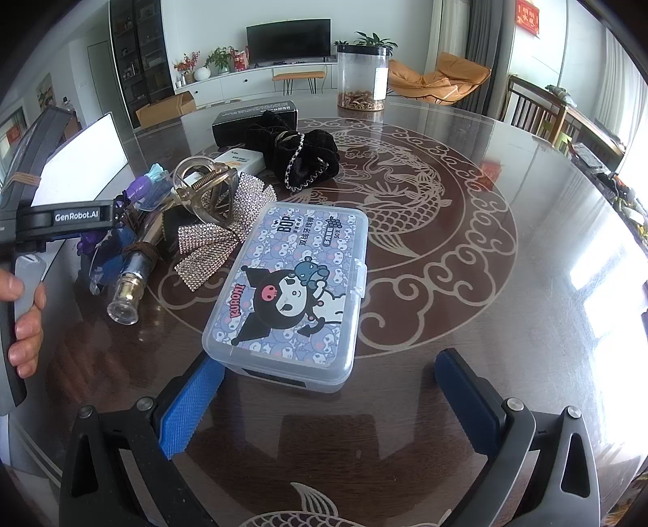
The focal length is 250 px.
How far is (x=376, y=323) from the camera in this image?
127mm

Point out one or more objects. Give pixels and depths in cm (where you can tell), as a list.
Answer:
- rhinestone bow (217,229): 13.2 cm
- small bottle (130,291): 11.5 cm
- wand (150,182): 19.3 cm
- clear jar (363,76)
- black scrunchie (296,153): 17.1 cm
- clear Kuromi floss box (292,291)

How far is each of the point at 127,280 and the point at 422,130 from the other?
381 millimetres

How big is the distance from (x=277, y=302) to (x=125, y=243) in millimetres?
163

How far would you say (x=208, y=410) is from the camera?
0.099m

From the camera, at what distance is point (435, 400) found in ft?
0.334

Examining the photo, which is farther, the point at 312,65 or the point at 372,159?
the point at 312,65

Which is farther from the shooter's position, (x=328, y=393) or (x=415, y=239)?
(x=415, y=239)

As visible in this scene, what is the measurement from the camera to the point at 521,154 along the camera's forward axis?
298 millimetres

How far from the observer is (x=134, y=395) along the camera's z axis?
0.097 m

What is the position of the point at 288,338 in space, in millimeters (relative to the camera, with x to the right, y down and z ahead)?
(-14, 21, 88)

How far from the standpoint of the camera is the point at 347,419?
0.324 feet

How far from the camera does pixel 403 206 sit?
0.183 metres

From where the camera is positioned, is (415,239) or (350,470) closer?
(350,470)

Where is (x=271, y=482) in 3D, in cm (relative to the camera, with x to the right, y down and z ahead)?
(-2.4, 8.8, 8.0)

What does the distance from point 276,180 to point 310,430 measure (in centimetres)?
19.2

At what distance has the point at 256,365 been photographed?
8.4cm

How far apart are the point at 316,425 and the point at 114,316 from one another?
0.431 ft
